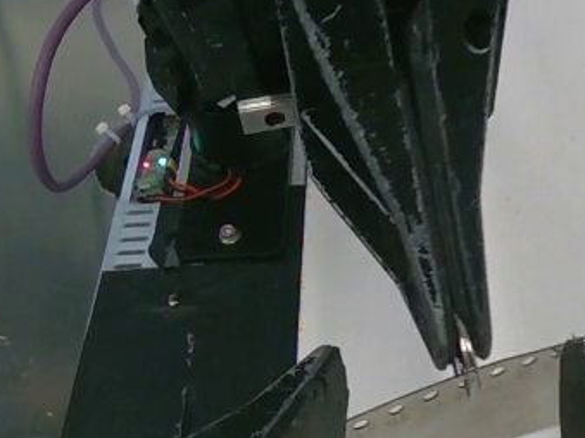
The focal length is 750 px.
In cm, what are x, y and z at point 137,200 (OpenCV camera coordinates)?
(-10.1, -1.1, 54.5)

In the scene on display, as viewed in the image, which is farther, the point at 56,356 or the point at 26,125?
the point at 26,125

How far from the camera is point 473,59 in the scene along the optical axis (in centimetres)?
17.1

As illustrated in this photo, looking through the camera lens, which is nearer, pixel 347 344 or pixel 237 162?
pixel 347 344

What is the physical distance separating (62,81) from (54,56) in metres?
0.034

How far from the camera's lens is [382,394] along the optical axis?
41.9 centimetres

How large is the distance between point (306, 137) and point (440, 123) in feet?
0.193

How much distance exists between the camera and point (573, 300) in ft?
1.437

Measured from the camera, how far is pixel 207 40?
44.2 centimetres

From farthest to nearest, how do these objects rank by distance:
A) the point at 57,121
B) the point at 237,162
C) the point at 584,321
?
the point at 57,121 > the point at 237,162 > the point at 584,321

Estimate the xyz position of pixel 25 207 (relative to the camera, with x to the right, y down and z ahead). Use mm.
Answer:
(-175, -6, 554)

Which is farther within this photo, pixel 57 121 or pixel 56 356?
pixel 57 121

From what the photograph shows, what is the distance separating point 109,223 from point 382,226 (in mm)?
359

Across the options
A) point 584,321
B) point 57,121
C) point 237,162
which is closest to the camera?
point 584,321

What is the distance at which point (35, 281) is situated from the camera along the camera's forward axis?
0.511 meters

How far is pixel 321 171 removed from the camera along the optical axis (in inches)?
8.78

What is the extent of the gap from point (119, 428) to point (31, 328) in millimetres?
94

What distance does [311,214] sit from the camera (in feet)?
1.683

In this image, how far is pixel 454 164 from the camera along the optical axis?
175mm

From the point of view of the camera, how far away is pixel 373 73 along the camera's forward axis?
0.563 ft

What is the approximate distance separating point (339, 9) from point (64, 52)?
21.00 inches

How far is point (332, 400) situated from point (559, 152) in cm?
43.8

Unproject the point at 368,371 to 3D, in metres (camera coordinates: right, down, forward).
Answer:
(0.044, 0.089, 0.431)
